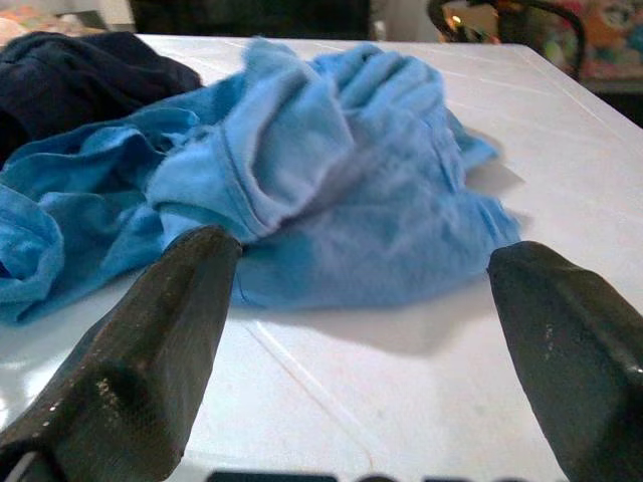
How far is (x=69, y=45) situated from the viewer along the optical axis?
0.938 ft

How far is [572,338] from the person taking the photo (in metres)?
0.069

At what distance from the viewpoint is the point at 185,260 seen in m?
0.077

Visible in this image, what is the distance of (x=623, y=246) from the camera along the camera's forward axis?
0.226 metres

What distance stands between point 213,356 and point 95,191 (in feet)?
0.595

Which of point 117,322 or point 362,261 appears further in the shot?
point 362,261

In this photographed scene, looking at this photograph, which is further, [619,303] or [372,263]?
[372,263]

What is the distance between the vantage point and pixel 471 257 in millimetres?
197

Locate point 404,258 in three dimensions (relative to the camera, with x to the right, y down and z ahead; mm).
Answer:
(39, 11, 190)

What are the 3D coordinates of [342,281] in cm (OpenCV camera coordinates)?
(0.9, 2.0, 18.2)

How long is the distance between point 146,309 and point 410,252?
0.145 m

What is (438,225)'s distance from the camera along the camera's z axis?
198mm

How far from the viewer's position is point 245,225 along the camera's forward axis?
0.157m

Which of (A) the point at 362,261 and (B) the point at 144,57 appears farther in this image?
(B) the point at 144,57

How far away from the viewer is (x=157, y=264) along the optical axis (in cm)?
7.9

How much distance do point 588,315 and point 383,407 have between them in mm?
106

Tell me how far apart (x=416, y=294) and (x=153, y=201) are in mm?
123

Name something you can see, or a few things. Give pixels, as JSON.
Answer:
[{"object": "crumpled blue garment", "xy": [332, 181]}]
